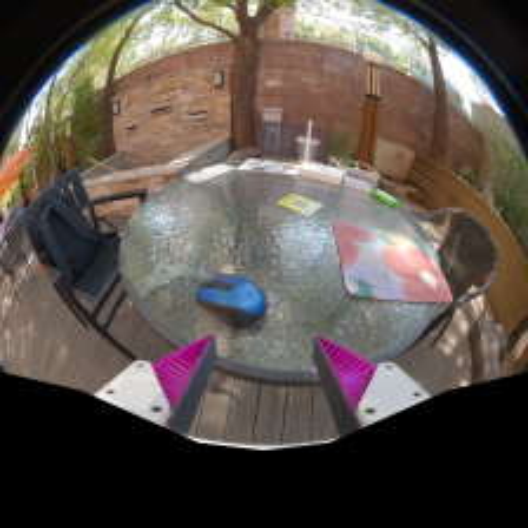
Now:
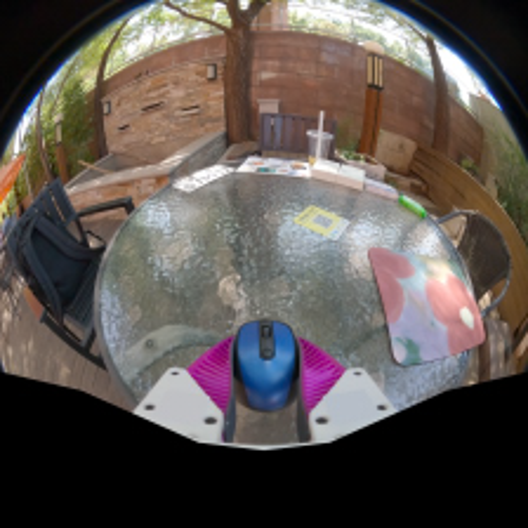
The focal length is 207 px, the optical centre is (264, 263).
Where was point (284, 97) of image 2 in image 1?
[287, 106]
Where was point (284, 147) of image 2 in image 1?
[282, 152]
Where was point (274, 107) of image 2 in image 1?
[277, 115]
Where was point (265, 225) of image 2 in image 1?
[255, 204]
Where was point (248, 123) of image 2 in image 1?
[252, 130]
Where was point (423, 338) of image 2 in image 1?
[376, 282]
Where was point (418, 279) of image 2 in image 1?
[376, 244]
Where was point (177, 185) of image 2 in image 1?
[189, 177]
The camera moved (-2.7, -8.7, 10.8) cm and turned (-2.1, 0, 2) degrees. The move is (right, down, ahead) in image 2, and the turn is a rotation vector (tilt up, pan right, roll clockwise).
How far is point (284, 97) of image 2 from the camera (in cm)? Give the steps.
Match in image 1: (287, 106)
Lens distortion: too large to triangulate
Estimated depth: about 241.9 cm
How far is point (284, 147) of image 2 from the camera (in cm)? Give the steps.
Match in image 1: (282, 152)
Lens distortion: too large to triangulate
Estimated depth: about 114.5 cm
